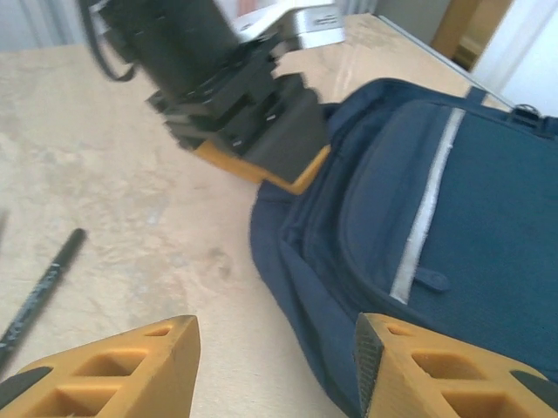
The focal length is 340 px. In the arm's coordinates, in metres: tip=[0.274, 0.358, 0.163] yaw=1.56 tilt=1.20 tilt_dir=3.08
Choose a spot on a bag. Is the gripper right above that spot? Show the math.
Bag: pixel (423, 225)
Where the gripper would land: below the picture
Gap right in the picture: about 0.110 m
Gap up in the picture: about 0.112 m
Picture right, in the arm's axes = (cos(yaw), sin(yaw)) = (cos(1.56), sin(1.56)) = (0.011, 1.000)
Picture up, in the arm's axes = (-sin(yaw), cos(yaw)) = (-1.000, 0.011)
Move = gap right * picture right + gap up * picture up = 0.110 * (0.011, 1.000) + 0.112 * (-1.000, 0.011) = (-0.111, 0.111) m
Goal = tip + move = (0.274, 0.358) + (-0.111, 0.111) = (0.163, 0.469) m
Distance to move = sqrt((-0.111)^2 + 0.111^2) = 0.157 m
Lined up (within 0.02 m)? 0.157 >= 0.02, so no
